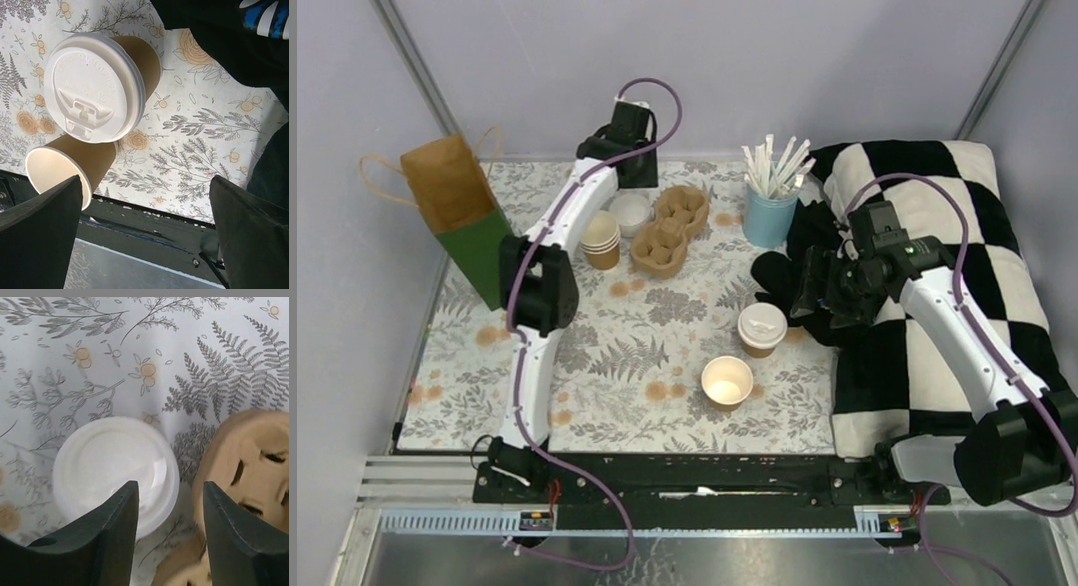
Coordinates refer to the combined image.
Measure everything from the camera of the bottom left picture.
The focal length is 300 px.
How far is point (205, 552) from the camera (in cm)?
20.3
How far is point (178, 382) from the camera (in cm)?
26.5
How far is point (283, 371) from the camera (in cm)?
27.2
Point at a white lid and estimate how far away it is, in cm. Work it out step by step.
Position in the image: (113, 471)
Edges: (56, 458), (178, 491)
Apparent size = √((178 - 56)² + (491 - 458)²) = 126 px
Physical size ≈ 9.3 cm
Distance from the camera = focal length · physical size / apparent size = 300 · 9.3 / 126 = 22.1 cm
